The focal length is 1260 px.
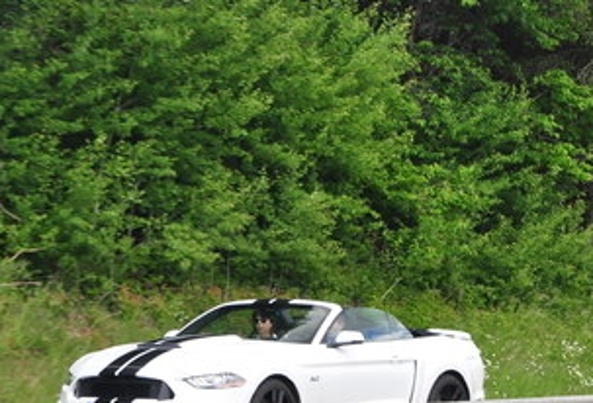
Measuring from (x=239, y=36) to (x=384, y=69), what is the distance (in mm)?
4392

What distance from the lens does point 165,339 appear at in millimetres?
12621

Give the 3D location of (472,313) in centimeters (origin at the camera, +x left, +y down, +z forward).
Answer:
(-338, 217, 2470)

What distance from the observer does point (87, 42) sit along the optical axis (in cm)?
1920

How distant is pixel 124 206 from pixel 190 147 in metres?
2.16

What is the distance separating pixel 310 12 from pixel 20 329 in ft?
35.0

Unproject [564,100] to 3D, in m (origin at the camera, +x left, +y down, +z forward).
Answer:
(-6.08, -2.29, 29.38)

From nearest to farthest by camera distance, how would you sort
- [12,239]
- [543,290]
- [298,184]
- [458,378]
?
[458,378]
[12,239]
[298,184]
[543,290]

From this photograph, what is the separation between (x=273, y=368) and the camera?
1182 centimetres

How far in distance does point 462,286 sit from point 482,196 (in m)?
2.44

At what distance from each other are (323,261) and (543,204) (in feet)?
27.9

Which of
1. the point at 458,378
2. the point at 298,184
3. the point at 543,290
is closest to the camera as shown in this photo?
the point at 458,378

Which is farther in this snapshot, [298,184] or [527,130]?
[527,130]

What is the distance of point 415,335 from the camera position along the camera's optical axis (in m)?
14.2

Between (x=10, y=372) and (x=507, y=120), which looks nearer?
(x=10, y=372)

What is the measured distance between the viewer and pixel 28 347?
1618cm

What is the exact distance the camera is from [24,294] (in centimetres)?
1718

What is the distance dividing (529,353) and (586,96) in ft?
30.7

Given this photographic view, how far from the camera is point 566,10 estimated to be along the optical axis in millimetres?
29349

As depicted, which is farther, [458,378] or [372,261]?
[372,261]

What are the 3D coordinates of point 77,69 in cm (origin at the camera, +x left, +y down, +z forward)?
(334, -202, 1912)

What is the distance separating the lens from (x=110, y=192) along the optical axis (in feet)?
62.1

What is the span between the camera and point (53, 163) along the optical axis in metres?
18.4
